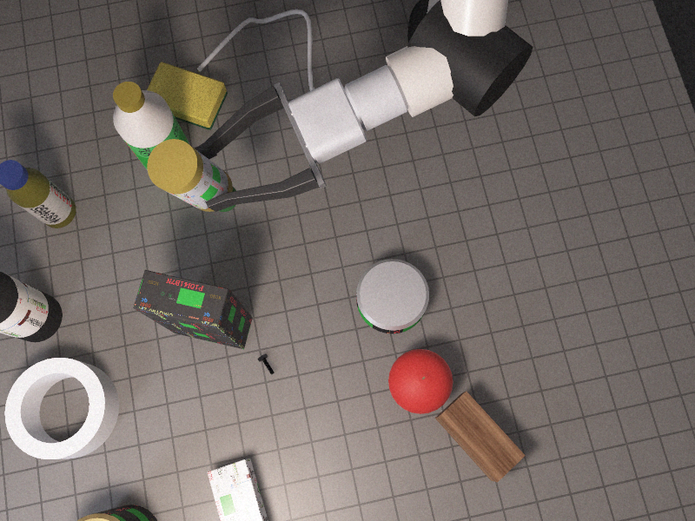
Input: From where this photo was taken, how far away is the bottle located at (143, 120)?
Options: 76.6 centimetres | 138.0 centimetres
Output: 76.6 centimetres
Input: From where this photo was taken, how far away is the box located at (194, 309)?
Options: 120.6 centimetres | 39.0 centimetres | 22.1 centimetres | 68.5 centimetres
Output: 68.5 centimetres
Input: From where this photo was taken, how far away is the sponge located at (189, 95)?
Options: 89.4 centimetres | 44.4 centimetres
Output: 89.4 centimetres
Input: From where this photo was taken, how far away is the spot at pixel (299, 148)?
Options: 90.4 centimetres | 12.5 centimetres | 46.8 centimetres | 24.2 centimetres
Output: 90.4 centimetres
Input: From where this photo was taken, how far away is the spot at pixel (293, 143)?
Options: 90.6 centimetres | 45.7 centimetres
Output: 90.6 centimetres
Input: From where this photo was taken, how far away is the spot at pixel (321, 126)?
Options: 150.7 centimetres | 64.5 centimetres | 98.6 centimetres
Output: 64.5 centimetres
Input: For this image, determine the depth of the spot at pixel (55, 319).
Options: 168.5 centimetres | 83.4 centimetres | 340.5 centimetres
Output: 83.4 centimetres
